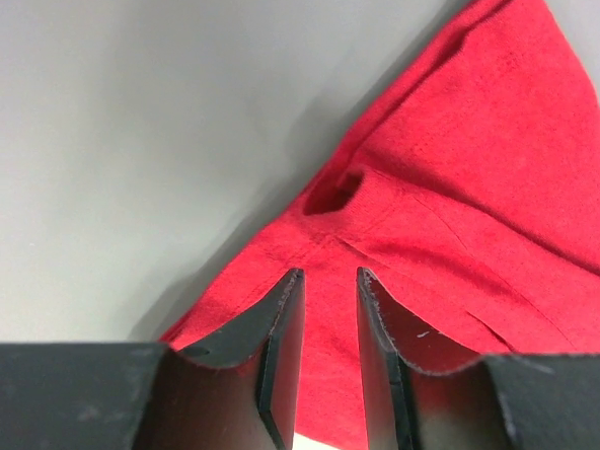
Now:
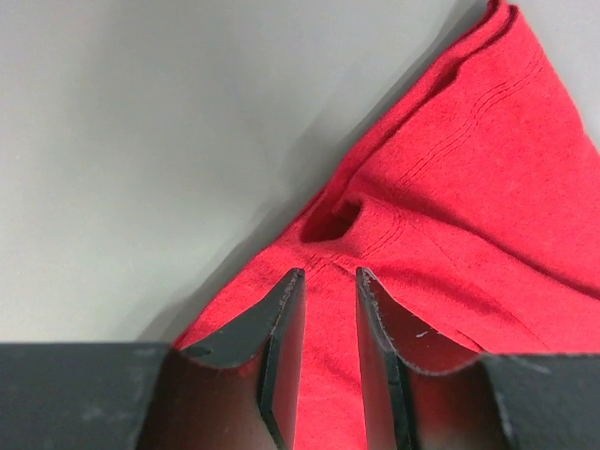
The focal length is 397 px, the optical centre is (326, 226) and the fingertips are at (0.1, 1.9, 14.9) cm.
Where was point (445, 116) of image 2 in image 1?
[451, 88]
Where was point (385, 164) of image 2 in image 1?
[389, 138]
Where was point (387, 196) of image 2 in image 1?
[392, 169]
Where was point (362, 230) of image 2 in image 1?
[365, 203]
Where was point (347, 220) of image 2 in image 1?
[351, 195]
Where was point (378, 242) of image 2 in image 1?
[382, 216]
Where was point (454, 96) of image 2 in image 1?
[460, 67]
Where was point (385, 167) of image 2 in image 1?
[389, 141]
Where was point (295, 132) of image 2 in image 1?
[297, 109]
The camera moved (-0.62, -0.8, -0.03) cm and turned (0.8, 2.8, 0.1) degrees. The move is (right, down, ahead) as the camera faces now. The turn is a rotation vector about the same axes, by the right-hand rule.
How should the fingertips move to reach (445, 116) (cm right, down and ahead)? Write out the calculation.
In image 1: (451, 88)
Lens distortion: small
Without the rotation = (451, 88) rotated by (-0.8, -2.8, -0.1) degrees = (429, 96)
Disparity in y = 96 - 116 = -20 px
Pixels from centre = 96 - 226 = -130 px
Depth = (focal length * move down - pixels from centre * move ahead) / disparity = (397 * (-0.8) - (-130) * (-0.03)) / (-20) = (-317.6 - 3.9) / (-20) = -321.5 / (-20) = 16.1 cm
Right of the camera = (x - centre x) * depth / focal length = (445 - 326) * 16.1 / 397 = 4.8 cm
Down from the camera = (y - centre y) * depth / focal length = (116 - 226) * 16.1 / 397 = -4.5 cm
Offset = (right, down, depth) - fingertips = (4.8, -4.5, 16.1) - (0.1, 1.9, 14.9) = (4.7, -6.4, 1.2) cm
If I closed now, would that point be between the fingertips? no
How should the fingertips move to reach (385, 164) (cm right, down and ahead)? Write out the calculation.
In image 1: (389, 138)
Lens distortion: small
Without the rotation = (389, 138) rotated by (-0.8, -2.8, -0.1) degrees = (369, 144)
Disparity in y = 144 - 164 = -20 px
Pixels from centre = 144 - 226 = -82 px
Depth = (focal length * move down - pixels from centre * move ahead) / disparity = (397 * (-0.8) - (-82) * (-0.03)) / (-20) = (-317.6 - 2.46) / (-20) = -320.06 / (-20) = 16.0 cm
Right of the camera = (x - centre x) * depth / focal length = (385 - 326) * 16.0 / 397 = 2.4 cm
Down from the camera = (y - centre y) * depth / focal length = (164 - 226) * 16.0 / 397 = -2.5 cm
Offset = (right, down, depth) - fingertips = (2.4, -2.5, 16.0) - (0.1, 1.9, 14.9) = (2.3, -4.4, 1.1) cm
If I closed now, would that point be between the fingertips? no
